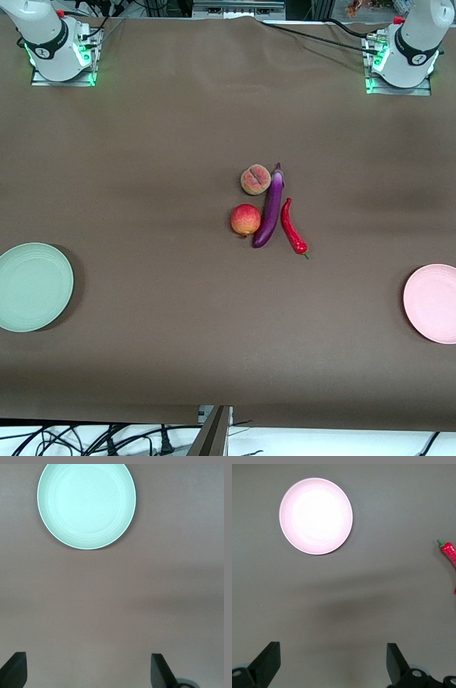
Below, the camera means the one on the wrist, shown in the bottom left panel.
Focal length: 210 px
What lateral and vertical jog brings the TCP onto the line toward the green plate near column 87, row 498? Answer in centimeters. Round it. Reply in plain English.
Jog 3 centimetres left and 22 centimetres up.
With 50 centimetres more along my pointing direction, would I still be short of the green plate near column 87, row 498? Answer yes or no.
no
